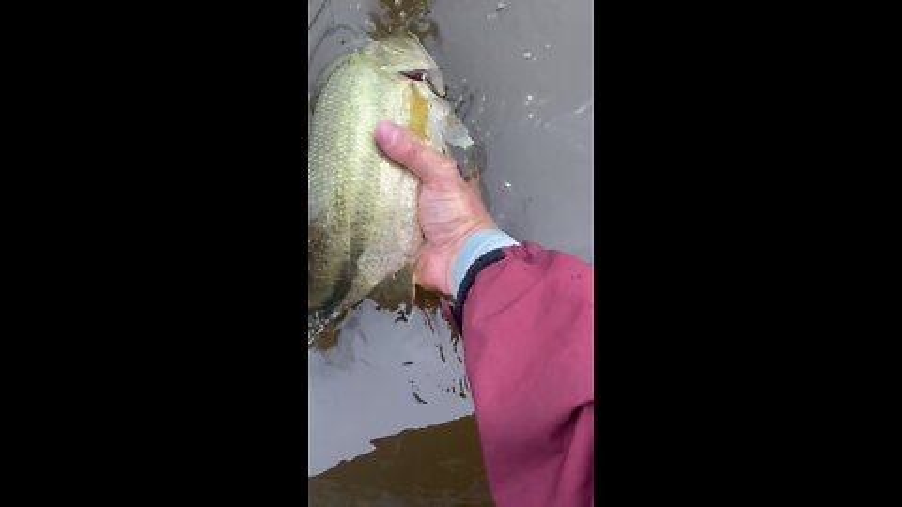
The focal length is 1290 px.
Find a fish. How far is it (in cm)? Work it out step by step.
Location: (371, 181)
Edges: (333, 331), (397, 34)
Apparent size = sqrt((397 - 333)^2 + (331 - 34)^2) = 304 px
True size ≈ 29.0 cm
Depth = focal length * true size / apparent size = 1290 * 29.0 / 304 = 123.1 cm
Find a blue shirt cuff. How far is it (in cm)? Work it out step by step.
Location: (476, 252)
Edges: (451, 276), (502, 231)
Apparent size = sqrt((502 - 451)^2 + (276 - 231)^2) = 68 px
True size ≈ 6.4 cm
Depth = focal length * true size / apparent size = 1290 * 6.4 / 68 = 121.4 cm
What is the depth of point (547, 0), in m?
1.30
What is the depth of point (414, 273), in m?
1.28
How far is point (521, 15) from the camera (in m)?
1.32
